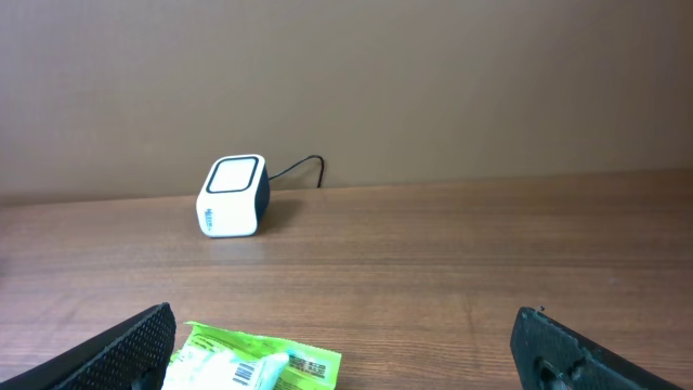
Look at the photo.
If you ran a tape measure from the lens to each object, which of the white box-shaped scanner or the green packet at pixel (309,374) would give the smaller reading?
Answer: the green packet
If the camera may only move in a straight line, which of the white box-shaped scanner or the green packet at pixel (309,374) is the longer trip to bump?
Answer: the white box-shaped scanner
Sweeping sideways from the photo's centre, which direction gets you to the white box-shaped scanner before you hit the edge, right or left?
Answer: left
Is it false that the white box-shaped scanner sits left of the photo's centre?
Answer: no
